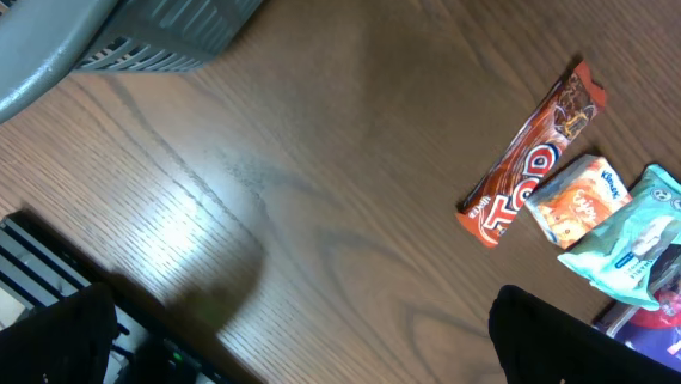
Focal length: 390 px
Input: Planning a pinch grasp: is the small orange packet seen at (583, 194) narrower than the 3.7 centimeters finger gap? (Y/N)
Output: N.
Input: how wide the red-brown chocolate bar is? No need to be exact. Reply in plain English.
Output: My estimate is 4 centimeters.
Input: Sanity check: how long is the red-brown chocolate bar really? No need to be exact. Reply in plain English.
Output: I'd guess 17 centimeters.
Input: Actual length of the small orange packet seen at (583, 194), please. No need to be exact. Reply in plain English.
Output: Maybe 8 centimeters.
